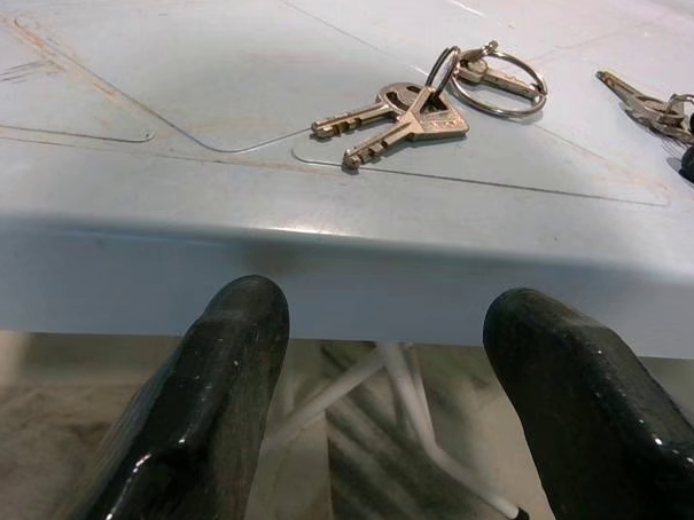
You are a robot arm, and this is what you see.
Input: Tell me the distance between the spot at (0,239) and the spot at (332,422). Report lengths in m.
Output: Just about 0.814 meters.
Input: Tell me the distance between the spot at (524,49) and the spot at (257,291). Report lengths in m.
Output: Just about 0.220 meters.
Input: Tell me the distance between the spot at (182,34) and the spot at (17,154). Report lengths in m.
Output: Just about 0.088 meters.
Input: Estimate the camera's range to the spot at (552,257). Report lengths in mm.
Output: It's 128 millimeters away.
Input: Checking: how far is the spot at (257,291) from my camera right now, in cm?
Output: Roughly 9.5 centimeters from the viewpoint.
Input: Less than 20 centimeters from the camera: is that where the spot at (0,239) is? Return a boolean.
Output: true
